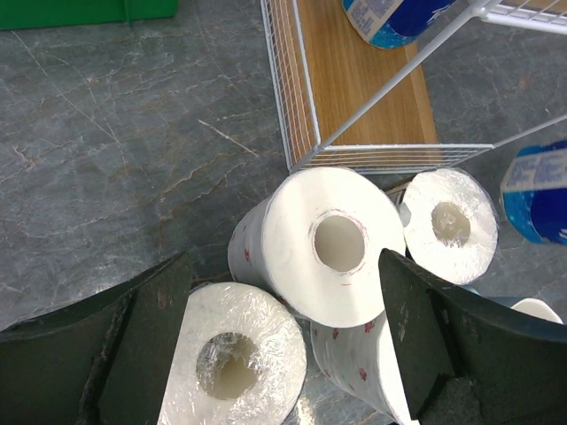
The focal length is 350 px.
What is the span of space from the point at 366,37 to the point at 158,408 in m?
0.414

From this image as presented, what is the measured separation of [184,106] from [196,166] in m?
0.061

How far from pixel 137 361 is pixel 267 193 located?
0.847 feet

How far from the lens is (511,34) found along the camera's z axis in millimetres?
527

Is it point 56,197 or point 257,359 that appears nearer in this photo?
point 257,359

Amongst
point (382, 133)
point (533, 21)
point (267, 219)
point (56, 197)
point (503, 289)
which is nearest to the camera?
point (533, 21)

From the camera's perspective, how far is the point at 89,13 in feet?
0.993

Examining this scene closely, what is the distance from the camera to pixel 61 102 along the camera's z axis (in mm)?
299

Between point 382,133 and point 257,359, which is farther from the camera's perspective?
point 382,133

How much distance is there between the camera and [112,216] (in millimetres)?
297

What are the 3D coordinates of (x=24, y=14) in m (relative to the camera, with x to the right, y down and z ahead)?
(-0.217, -0.164, 0.283)

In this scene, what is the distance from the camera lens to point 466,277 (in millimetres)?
279

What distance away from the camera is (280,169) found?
357 mm

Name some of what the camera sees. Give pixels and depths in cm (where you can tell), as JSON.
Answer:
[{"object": "film-wrapped roll", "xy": [236, 359]}, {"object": "plain roll", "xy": [337, 243], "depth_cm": 23.7}]

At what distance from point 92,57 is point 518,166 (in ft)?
1.399

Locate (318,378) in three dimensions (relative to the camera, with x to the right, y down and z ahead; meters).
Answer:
(0.029, 0.158, 0.330)

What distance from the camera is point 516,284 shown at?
436mm

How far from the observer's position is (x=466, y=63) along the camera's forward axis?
0.481 meters
